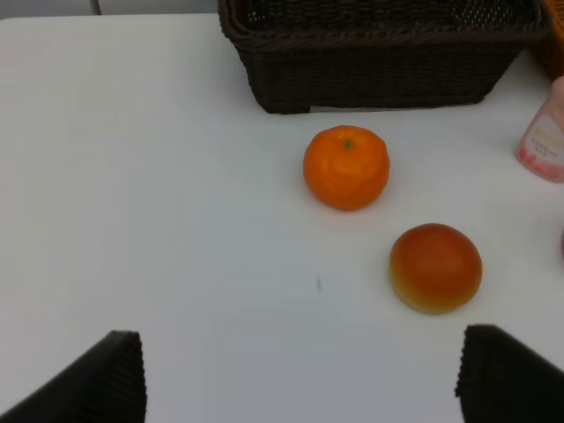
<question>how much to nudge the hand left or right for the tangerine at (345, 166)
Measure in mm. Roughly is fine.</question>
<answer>The horizontal offset in the image from the tool tip to the tangerine at (345, 166) is 44 millimetres to the right.</answer>
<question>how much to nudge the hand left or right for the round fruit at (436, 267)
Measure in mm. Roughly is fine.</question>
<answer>The horizontal offset in the image from the tool tip to the round fruit at (436, 267) is 97 millimetres to the right.</answer>
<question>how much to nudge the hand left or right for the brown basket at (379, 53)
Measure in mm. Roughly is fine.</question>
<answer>The horizontal offset in the image from the tool tip to the brown basket at (379, 53) is 75 millimetres to the right.</answer>
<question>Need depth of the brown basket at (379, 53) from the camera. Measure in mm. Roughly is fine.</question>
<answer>The brown basket at (379, 53) is at a depth of 443 millimetres.</answer>
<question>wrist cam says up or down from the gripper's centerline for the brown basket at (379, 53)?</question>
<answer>Going by the hand-eye camera, the hand must shift toward the brown basket at (379, 53) up.</answer>
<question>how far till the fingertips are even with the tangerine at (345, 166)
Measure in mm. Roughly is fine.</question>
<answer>The forward distance from the fingertips along the gripper's axis to the tangerine at (345, 166) is 291 millimetres.</answer>
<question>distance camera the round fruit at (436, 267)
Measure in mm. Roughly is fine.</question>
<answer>The z-distance from the camera to the round fruit at (436, 267) is 356 millimetres.</answer>
